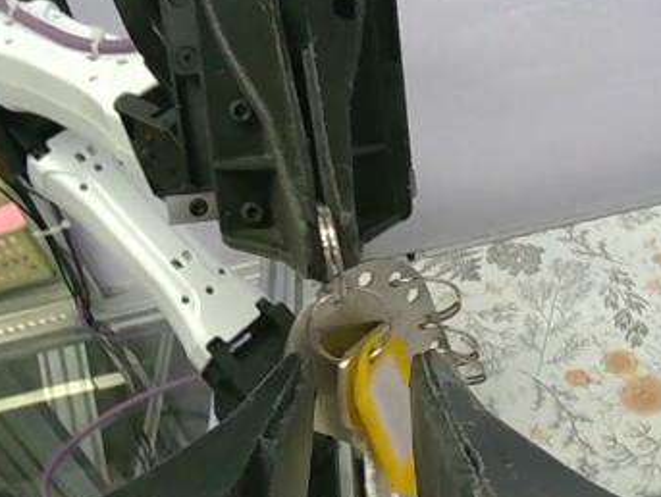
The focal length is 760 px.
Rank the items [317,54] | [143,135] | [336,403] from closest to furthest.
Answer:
[336,403], [317,54], [143,135]

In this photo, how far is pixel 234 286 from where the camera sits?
54.3cm

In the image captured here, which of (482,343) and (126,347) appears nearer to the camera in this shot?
(482,343)

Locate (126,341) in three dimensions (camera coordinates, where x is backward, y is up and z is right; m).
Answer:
(-0.843, -0.104, -0.225)

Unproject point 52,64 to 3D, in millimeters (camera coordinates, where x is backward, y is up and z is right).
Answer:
(-442, 105, -159)

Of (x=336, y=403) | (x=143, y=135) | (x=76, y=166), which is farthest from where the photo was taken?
(x=76, y=166)

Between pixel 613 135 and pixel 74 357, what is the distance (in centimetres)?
63.7

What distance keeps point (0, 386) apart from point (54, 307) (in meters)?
0.12

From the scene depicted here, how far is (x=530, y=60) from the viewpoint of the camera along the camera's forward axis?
75.7 centimetres

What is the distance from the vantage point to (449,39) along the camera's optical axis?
74.4cm

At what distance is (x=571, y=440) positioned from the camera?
573 millimetres

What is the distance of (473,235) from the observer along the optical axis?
2.876 feet

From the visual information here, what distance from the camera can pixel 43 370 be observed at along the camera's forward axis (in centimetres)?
83.3

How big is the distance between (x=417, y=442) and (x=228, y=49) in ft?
0.38

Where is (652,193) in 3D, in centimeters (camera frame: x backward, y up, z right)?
(-84.8, 6.3, 36.9)

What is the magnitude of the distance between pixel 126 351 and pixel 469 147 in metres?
0.43

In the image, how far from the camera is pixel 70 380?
80.5cm

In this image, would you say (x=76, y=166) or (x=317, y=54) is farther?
(x=76, y=166)

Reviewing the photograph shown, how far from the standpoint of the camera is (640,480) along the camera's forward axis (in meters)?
0.53

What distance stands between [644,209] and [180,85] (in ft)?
2.16

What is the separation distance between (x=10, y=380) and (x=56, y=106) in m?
0.47

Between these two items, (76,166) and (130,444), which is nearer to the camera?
(76,166)

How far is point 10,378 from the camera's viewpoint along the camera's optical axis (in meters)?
0.84
